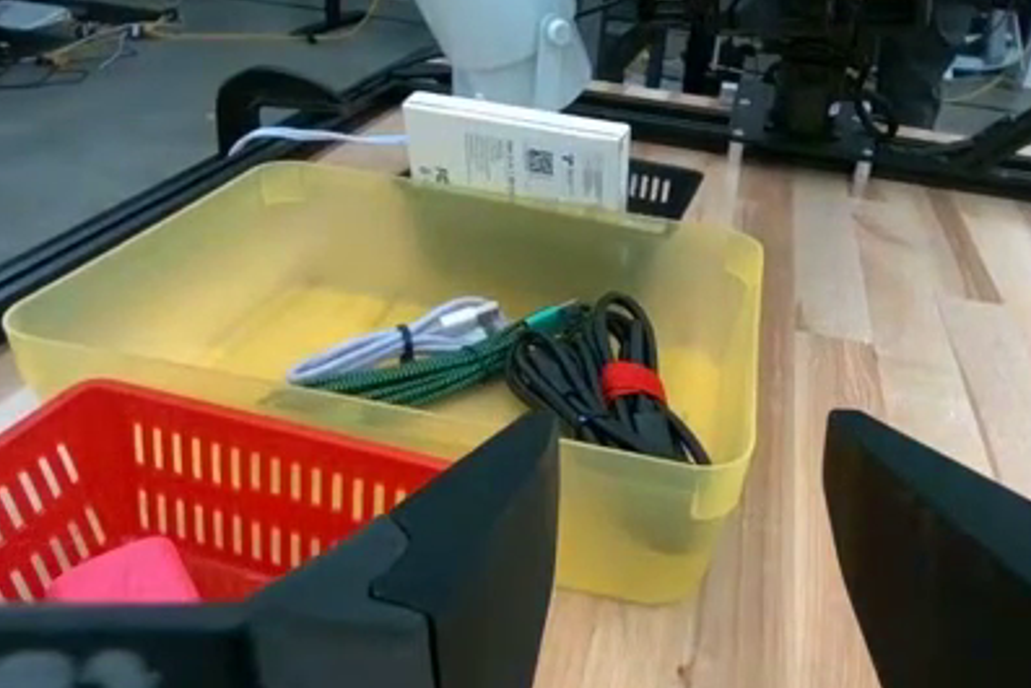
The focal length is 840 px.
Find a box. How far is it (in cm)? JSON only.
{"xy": [320, 253], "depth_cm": 44.5}
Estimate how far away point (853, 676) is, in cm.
26.5
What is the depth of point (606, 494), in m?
0.254
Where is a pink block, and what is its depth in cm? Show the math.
Location: (131, 577)
Edges: (62, 574), (184, 569)
Span in pixels = √((184 - 62)² + (574 - 569)²) = 122 px
Actual span ≈ 3.4 cm
Depth = focal length · actual span / span in pixels = 840 · 3.4 / 122 = 23.4 cm
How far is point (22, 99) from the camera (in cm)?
361.6
